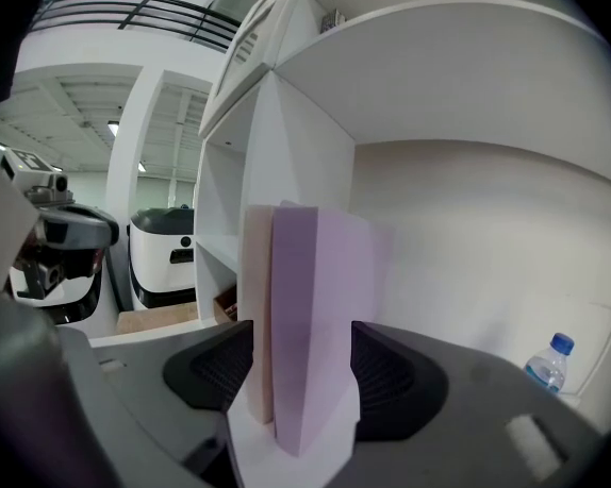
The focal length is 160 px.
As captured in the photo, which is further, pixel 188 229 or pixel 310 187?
pixel 188 229

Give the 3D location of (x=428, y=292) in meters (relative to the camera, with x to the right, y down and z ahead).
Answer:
(0.247, 0.098, 0.270)

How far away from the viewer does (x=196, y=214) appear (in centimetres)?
34.3

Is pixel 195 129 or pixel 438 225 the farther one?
pixel 195 129

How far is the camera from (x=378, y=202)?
33.9 cm

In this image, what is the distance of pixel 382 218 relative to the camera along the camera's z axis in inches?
13.18

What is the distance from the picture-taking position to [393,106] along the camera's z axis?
0.573ft

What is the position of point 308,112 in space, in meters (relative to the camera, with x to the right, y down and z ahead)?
(0.004, -0.191, 0.194)

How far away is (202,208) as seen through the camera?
13.80 inches

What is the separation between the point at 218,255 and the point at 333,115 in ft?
0.971

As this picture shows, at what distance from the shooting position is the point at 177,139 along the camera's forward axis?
2.118 metres

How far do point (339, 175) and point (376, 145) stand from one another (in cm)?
15.7

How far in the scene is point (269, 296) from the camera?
0.430ft

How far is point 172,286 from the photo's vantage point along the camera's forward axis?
660 mm

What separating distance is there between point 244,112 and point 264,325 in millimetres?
308

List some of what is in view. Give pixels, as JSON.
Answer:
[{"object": "purple board", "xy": [312, 326]}]

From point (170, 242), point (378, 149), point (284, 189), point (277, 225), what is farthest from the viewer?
point (170, 242)

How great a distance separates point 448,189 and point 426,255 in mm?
136
